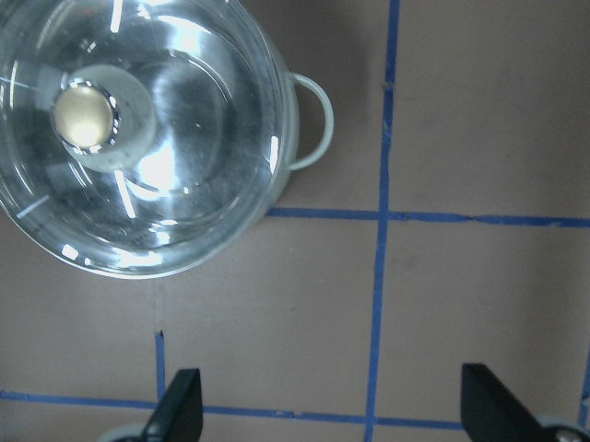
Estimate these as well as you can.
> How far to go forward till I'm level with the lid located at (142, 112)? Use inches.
5.3 in
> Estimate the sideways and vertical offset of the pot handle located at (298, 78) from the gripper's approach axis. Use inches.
left 0.5 in, up 6.0 in
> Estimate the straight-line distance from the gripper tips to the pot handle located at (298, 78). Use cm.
23.7 cm
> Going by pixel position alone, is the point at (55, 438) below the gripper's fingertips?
yes
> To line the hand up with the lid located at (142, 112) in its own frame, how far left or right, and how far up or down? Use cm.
left 11.5 cm, up 11.9 cm
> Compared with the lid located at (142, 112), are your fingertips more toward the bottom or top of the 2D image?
bottom
